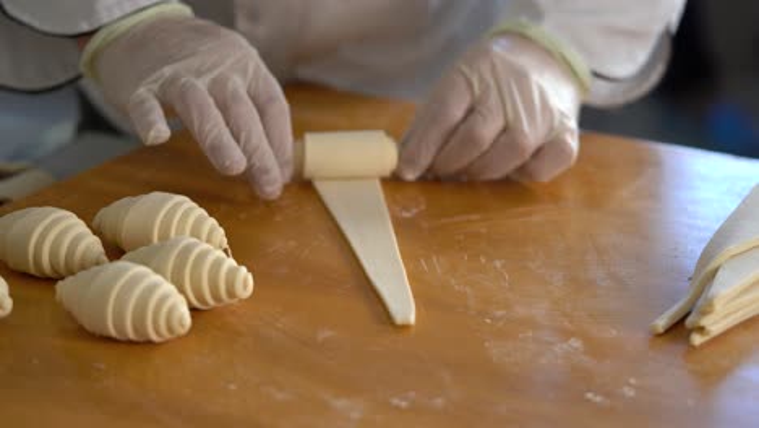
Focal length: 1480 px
In camera coordinates, the unbaked croissant at (x=125, y=303) has a depth of 1.05 m.
From the white latex glove at (x=201, y=94) to the pale dough at (x=362, y=206) it is 0.17 m.
The distance between the camera and the white latex glove at (x=201, y=94) comes out to 1.24 m.
Between the pale dough at (x=362, y=206) and the spot at (x=446, y=41), the one that lies farther from the camera is the spot at (x=446, y=41).
By my estimate, the spot at (x=248, y=159) is 1.26 m from the camera.
The distance between the camera and the spot at (x=266, y=242) comes out to 1.21 m.
